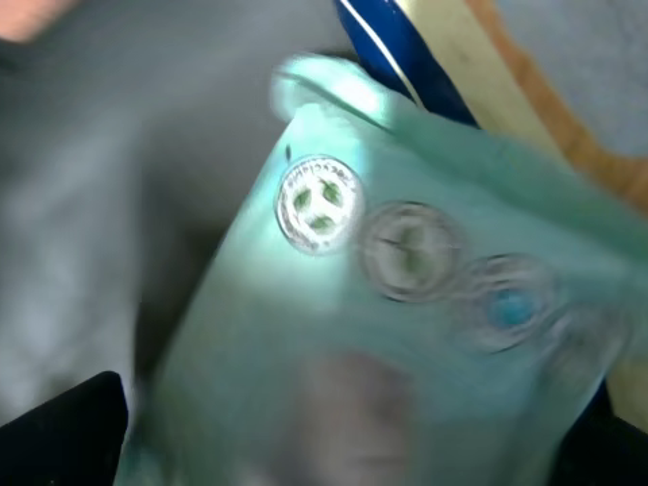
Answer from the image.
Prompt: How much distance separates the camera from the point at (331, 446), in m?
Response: It's about 0.076 m away.

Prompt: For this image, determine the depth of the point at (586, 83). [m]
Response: Roughly 0.063 m.

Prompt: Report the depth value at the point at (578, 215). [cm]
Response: Approximately 7.1 cm.

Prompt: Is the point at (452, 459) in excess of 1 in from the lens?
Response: yes

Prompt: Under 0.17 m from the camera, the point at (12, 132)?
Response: yes

